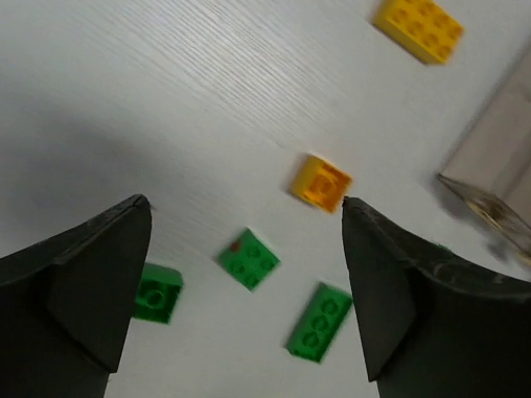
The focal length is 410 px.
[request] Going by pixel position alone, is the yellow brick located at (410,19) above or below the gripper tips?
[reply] Above
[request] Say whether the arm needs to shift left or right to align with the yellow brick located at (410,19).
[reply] Right
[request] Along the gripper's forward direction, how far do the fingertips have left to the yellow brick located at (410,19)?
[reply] About 18.3 centimetres
